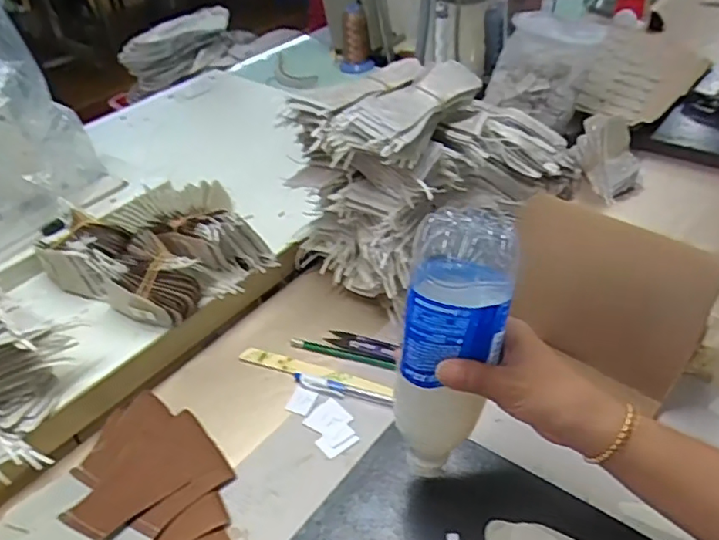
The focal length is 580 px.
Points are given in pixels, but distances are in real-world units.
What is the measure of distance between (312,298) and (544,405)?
1.142ft

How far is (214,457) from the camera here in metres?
0.529

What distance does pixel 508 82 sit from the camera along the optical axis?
2.779 ft

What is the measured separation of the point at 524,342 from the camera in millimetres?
399

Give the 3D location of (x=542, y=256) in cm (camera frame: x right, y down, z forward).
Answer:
(17.6, -1.3, 55.8)

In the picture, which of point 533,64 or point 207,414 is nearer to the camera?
point 207,414

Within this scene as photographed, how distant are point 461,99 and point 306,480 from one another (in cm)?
40.5

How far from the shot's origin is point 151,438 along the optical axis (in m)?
0.549

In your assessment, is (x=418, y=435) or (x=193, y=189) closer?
(x=418, y=435)

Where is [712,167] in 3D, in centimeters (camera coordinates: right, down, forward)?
(49.7, -14.5, 82.0)

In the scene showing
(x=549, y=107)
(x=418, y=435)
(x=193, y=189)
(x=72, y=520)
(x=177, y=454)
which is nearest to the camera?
(x=418, y=435)

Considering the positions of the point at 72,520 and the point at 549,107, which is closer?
the point at 72,520

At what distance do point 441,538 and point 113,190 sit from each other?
62.5cm

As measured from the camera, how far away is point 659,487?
1.222 ft

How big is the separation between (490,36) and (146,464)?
85.0 centimetres

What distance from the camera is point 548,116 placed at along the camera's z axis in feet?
2.703

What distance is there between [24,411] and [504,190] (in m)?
0.586

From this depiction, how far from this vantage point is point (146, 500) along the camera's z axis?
0.494 metres

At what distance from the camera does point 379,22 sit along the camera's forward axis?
43.15 inches

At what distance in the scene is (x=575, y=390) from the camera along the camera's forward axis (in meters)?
0.392

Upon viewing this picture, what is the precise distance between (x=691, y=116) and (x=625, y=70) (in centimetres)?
13.3

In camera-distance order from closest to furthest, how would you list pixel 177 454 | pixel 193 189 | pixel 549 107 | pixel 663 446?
pixel 663 446
pixel 177 454
pixel 193 189
pixel 549 107

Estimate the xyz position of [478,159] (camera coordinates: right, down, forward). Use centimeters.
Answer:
(12.2, -11.4, 59.8)
